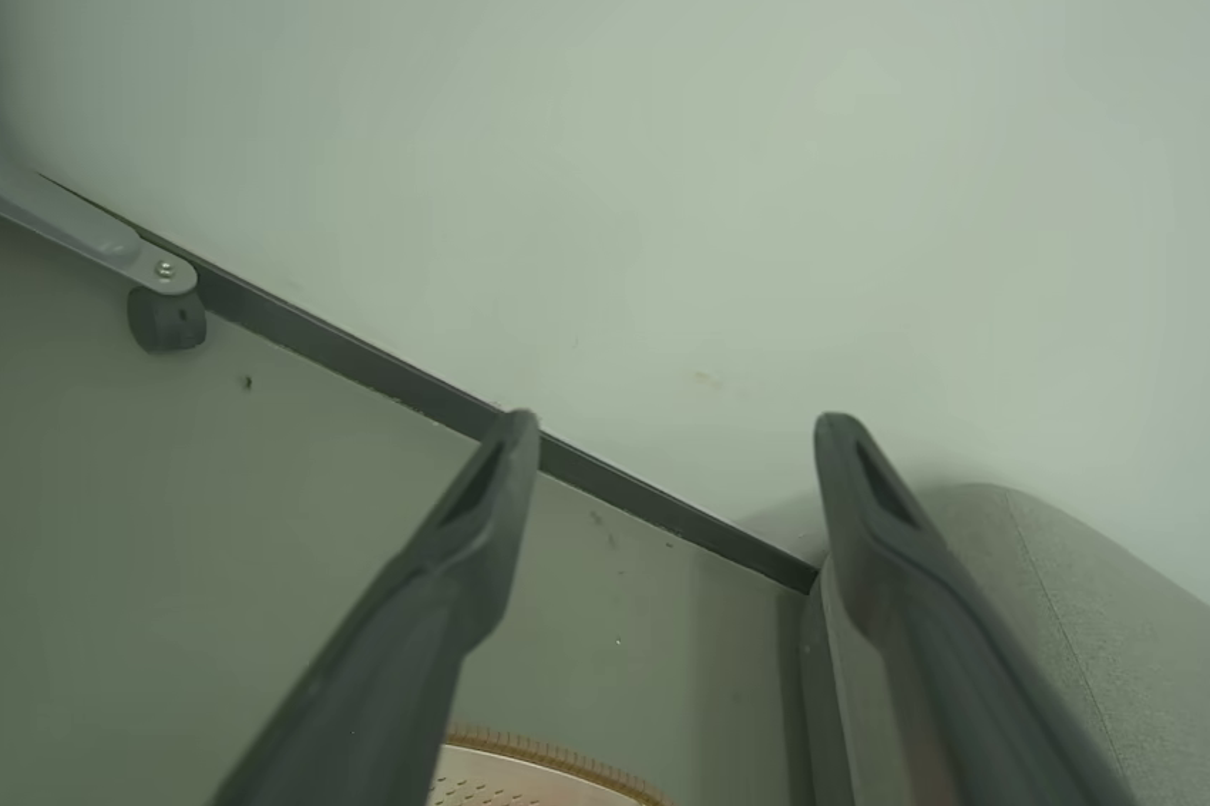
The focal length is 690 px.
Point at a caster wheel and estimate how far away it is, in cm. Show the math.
Position in the image: (164, 316)
Endpoints: (128, 320), (205, 320)
Size in pixels = 205 − 128 = 77 px
Physical size ≈ 5.9 cm
Depth = focal length × physical size / size in pixels = 690 × 5.9 / 77 = 52.9 cm
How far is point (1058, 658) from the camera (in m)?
0.534
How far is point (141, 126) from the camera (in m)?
0.525
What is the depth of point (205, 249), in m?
0.593
